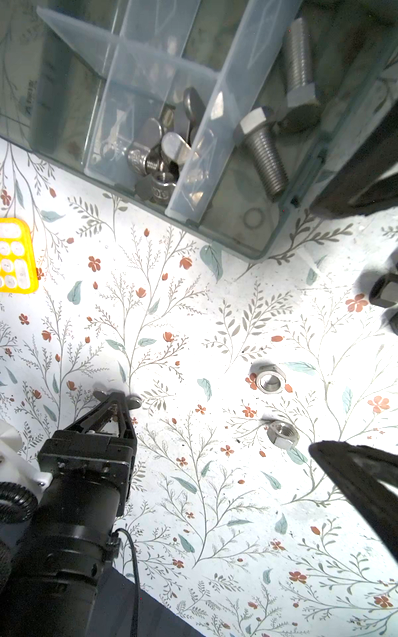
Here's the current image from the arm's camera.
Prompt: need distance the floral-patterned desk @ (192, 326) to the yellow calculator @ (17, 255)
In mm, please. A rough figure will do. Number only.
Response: 215

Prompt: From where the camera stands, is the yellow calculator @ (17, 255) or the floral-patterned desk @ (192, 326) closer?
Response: floral-patterned desk

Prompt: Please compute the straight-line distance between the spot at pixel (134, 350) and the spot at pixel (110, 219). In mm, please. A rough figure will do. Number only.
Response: 139

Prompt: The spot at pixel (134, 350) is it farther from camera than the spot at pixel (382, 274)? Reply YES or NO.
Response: YES.

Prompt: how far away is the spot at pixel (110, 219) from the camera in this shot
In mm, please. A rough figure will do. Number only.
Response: 224

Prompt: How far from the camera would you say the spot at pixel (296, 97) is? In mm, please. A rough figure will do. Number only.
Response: 134

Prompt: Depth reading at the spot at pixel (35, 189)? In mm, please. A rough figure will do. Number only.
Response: 244

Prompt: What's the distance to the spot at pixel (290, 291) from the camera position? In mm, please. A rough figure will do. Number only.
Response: 187

